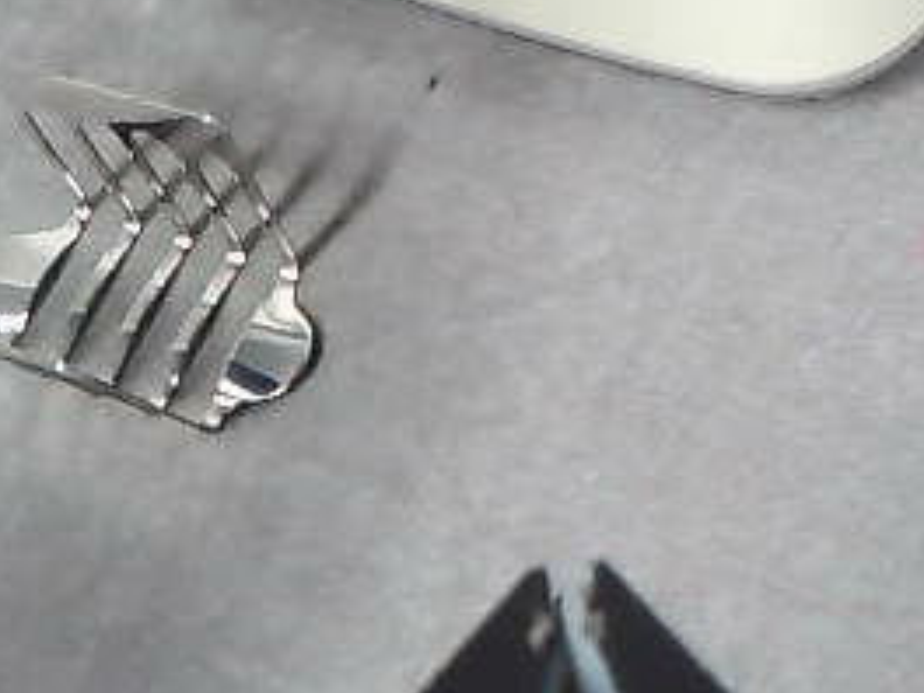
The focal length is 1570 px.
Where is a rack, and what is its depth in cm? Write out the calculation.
Position in the image: (152, 257)
Edge pixels: (119, 401), (206, 116)
Size in the image = √((206 - 119)² + (401 - 116)²) = 298 px
Real size ≈ 9.2 cm
Depth = focal length × real size / size in the image = 1570 × 9.2 / 298 = 48.5 cm
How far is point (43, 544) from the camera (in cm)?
43.2
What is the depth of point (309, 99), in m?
0.48
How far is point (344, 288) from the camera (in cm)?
44.4
